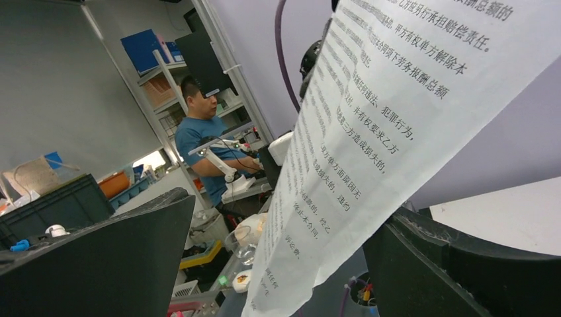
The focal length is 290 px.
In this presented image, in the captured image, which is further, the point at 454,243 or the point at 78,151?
the point at 78,151

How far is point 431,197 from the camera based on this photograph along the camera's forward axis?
770 mm

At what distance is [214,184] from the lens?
5.507ft

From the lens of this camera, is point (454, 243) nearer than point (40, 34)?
Yes

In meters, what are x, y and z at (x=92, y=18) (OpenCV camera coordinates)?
(-1.569, -1.187, 2.400)

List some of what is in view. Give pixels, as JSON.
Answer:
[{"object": "sheet", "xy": [370, 132]}]

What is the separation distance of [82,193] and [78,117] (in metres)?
0.789

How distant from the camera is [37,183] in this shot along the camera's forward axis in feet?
5.907

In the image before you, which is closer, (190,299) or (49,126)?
(190,299)

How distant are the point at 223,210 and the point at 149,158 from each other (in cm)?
127.8

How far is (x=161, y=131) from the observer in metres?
2.703

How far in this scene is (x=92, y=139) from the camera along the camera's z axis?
2.224 m

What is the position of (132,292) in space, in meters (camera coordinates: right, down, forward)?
(-0.045, 0.042, 0.088)

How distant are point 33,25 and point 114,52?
545 mm

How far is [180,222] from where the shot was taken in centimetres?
13.1

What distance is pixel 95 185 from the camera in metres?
1.775

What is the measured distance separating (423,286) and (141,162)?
2769mm

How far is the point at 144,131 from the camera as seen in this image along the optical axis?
2614 mm
